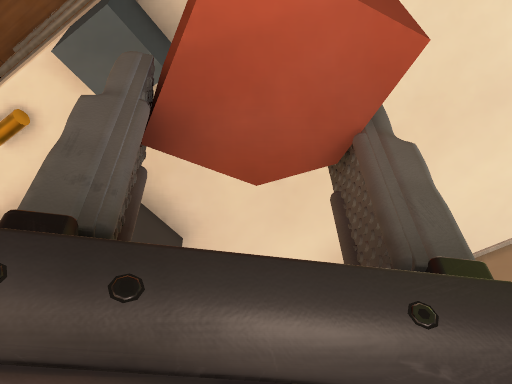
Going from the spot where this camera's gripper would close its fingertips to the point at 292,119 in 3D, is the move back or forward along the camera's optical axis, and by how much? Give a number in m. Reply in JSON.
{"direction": "back", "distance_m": 0.027}

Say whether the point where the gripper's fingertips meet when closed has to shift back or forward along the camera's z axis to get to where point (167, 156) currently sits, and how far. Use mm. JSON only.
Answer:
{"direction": "forward", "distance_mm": 275}

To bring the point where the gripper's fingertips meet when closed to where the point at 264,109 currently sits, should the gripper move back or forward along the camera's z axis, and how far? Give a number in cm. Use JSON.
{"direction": "back", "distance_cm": 2.9}

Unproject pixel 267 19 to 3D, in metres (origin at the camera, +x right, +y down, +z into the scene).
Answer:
(0.003, -0.041, 0.106)

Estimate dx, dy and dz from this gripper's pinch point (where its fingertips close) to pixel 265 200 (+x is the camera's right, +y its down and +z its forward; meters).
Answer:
(0.013, 0.037, 0.315)

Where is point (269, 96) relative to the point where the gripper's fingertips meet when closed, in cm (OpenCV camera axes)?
(0.7, 0.3, -3.2)

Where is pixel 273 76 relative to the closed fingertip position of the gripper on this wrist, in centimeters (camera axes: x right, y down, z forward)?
(0.8, -0.2, -3.5)

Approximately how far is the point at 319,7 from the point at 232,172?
0.174 feet

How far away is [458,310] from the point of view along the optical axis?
6.9 centimetres

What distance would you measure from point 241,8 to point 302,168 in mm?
50

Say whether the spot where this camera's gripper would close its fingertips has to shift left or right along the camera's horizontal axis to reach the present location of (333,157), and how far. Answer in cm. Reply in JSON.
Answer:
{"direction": "right", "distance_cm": 2.6}

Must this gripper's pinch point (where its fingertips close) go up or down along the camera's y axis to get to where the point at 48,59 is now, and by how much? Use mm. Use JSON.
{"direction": "up", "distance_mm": 78}

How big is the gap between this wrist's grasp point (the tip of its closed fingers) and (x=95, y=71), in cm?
21.1

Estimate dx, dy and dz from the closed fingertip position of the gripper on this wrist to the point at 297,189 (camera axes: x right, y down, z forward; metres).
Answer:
(0.045, 0.025, 0.306)

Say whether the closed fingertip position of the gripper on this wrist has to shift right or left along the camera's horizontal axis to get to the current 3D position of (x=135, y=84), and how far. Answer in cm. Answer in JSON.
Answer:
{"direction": "left", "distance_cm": 3.0}

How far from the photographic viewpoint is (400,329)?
64mm

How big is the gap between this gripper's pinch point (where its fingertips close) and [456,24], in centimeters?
27.5

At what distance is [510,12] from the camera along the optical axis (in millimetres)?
345

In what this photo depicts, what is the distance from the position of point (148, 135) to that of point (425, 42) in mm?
76

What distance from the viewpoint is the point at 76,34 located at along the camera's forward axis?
0.993ft
